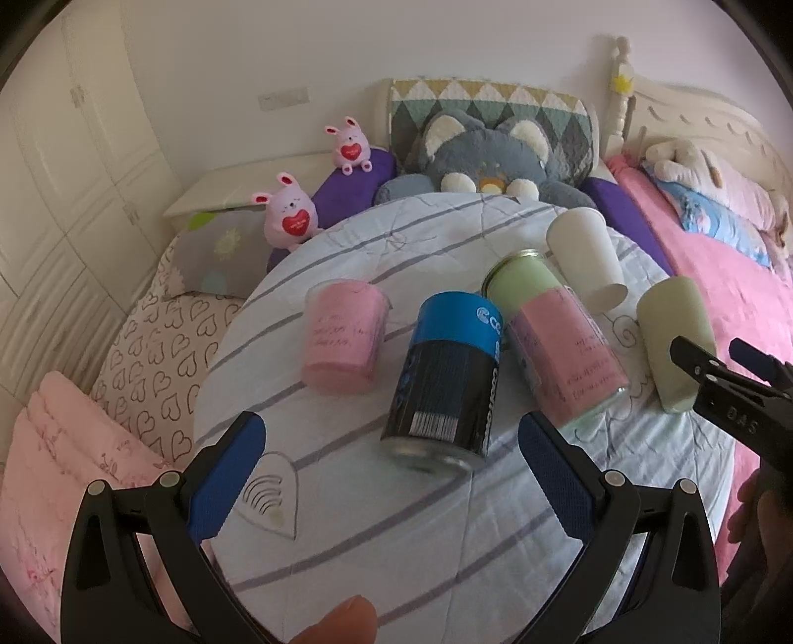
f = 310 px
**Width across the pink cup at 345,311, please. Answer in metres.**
0.05 m

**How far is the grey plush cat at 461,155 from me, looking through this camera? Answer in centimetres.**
73 cm

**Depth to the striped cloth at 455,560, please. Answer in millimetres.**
151 mm

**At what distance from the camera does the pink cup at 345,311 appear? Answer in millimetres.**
211 mm

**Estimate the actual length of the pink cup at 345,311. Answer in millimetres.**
84 mm

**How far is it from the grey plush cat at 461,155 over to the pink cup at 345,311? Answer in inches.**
29 in

